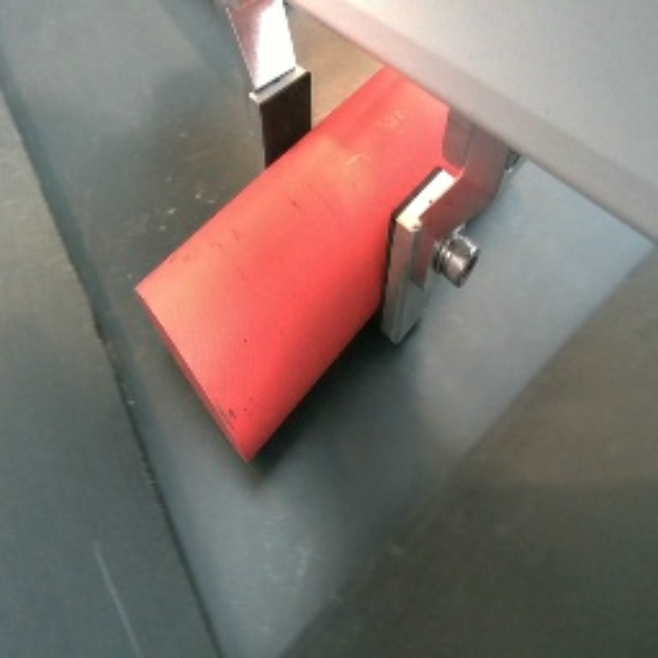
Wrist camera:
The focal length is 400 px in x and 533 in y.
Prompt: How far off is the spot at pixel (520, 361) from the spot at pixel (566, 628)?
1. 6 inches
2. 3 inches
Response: 2

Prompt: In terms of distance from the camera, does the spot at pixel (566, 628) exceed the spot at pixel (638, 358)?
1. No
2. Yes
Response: 1

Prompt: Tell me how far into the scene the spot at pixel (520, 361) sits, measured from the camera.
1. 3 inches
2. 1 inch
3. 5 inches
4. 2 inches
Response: 3

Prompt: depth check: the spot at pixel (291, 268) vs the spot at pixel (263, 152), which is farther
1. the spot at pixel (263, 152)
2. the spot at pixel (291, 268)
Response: 1

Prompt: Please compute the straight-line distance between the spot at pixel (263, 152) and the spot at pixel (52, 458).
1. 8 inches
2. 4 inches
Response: 2

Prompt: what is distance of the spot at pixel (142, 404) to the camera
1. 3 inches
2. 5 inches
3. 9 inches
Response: 2

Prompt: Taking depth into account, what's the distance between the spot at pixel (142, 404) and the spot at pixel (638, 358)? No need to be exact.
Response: 6 inches

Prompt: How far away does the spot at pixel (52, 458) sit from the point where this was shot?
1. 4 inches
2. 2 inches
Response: 1

